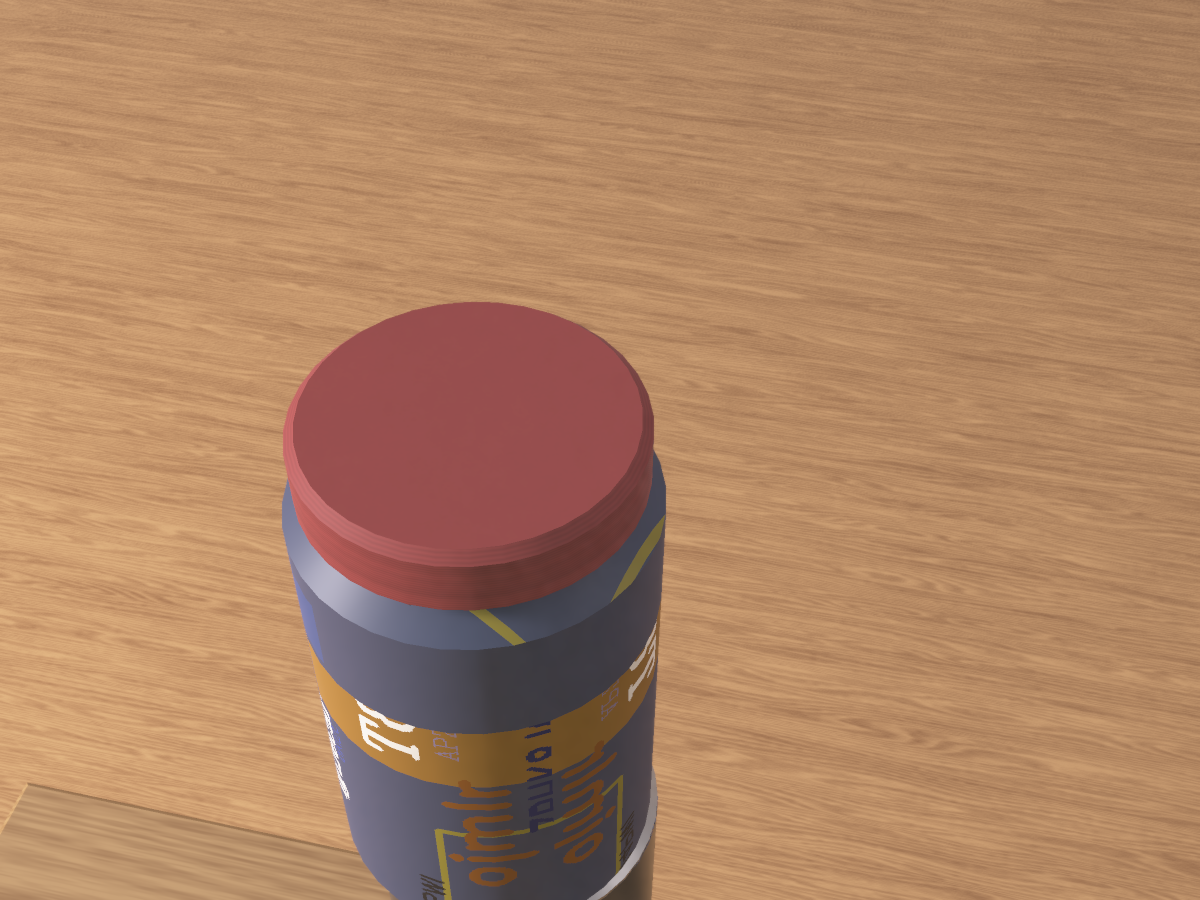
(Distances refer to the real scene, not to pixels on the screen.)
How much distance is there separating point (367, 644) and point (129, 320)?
5.233 ft

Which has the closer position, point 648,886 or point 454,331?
point 454,331

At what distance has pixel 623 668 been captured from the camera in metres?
0.272

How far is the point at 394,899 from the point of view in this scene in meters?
0.355

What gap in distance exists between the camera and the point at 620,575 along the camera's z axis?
0.255 meters

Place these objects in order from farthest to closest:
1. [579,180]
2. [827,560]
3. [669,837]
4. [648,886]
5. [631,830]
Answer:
[579,180]
[827,560]
[669,837]
[648,886]
[631,830]

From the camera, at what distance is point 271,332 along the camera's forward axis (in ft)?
5.707

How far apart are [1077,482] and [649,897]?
1.309m

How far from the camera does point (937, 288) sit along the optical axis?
1.800m

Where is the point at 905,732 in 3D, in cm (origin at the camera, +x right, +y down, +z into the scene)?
(27.8, 25.7, 136.7)

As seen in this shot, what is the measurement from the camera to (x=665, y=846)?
4.221 ft

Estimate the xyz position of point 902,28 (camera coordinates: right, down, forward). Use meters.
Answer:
(0.445, -0.619, 2.210)

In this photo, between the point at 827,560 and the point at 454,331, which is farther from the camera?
the point at 827,560

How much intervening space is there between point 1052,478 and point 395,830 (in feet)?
4.558

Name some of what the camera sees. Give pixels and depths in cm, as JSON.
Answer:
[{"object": "jar", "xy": [481, 596], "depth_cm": 24.1}]

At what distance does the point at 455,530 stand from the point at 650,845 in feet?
0.458

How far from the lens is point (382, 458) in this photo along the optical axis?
0.249m

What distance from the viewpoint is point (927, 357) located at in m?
1.716
